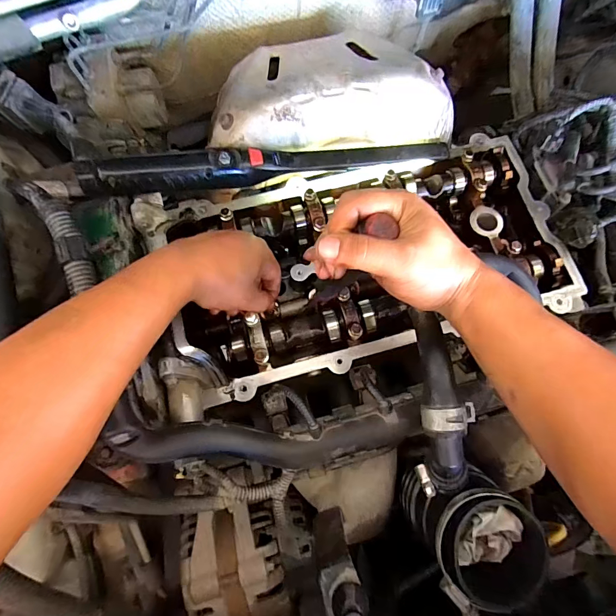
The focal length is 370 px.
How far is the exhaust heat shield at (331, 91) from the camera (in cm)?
41.4
